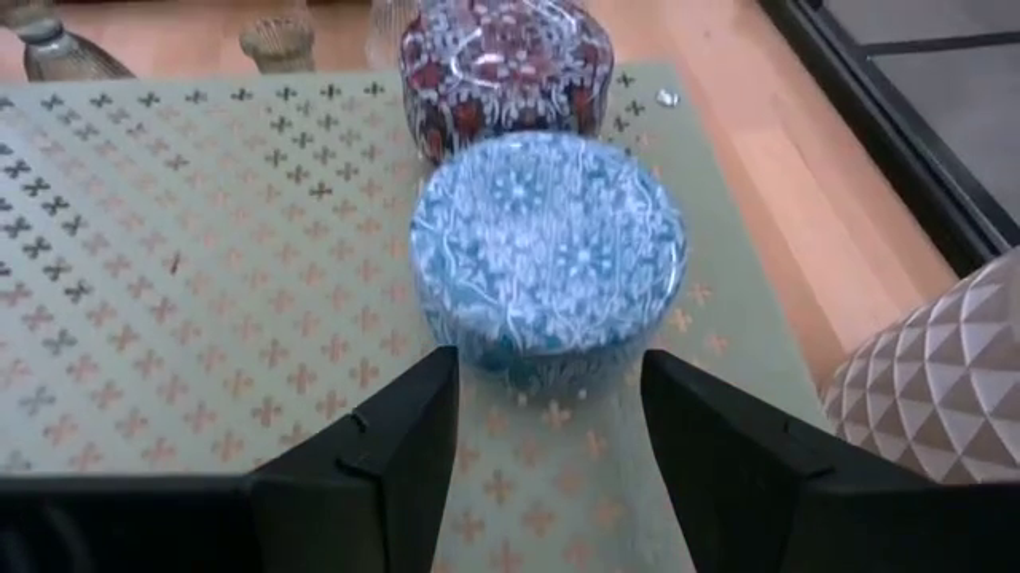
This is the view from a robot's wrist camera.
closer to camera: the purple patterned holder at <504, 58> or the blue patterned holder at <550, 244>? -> The blue patterned holder.
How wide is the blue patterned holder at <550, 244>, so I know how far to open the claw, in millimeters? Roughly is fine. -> Approximately 59 mm.
